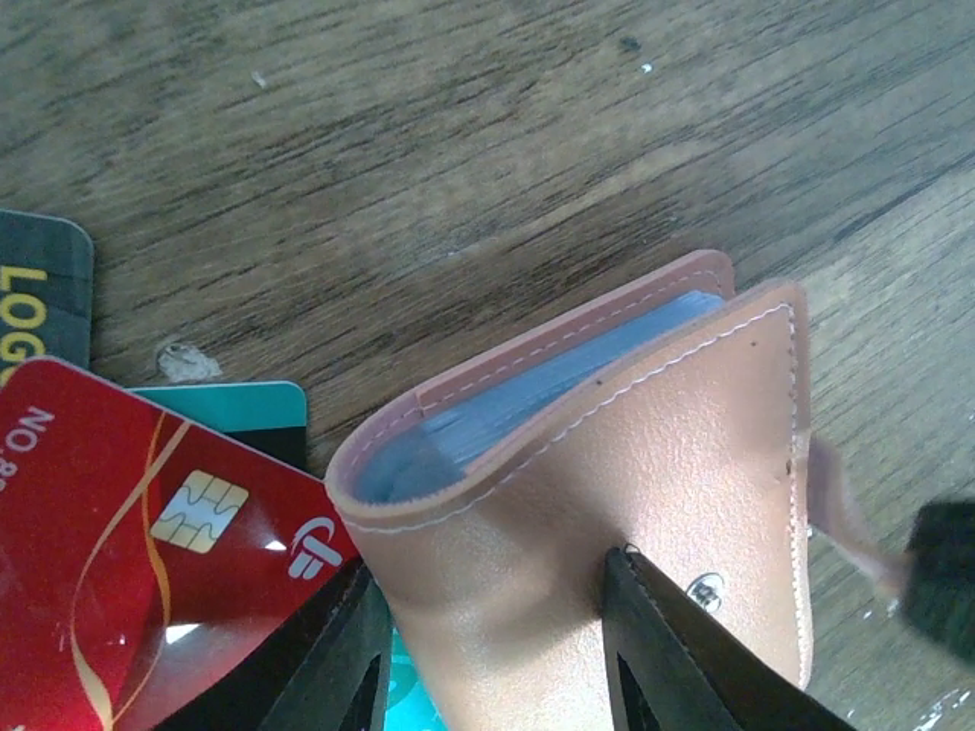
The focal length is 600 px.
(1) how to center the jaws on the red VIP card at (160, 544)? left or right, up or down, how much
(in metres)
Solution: left 0.045 m / up 0.017 m
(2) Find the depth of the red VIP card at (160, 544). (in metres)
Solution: approx. 0.079 m
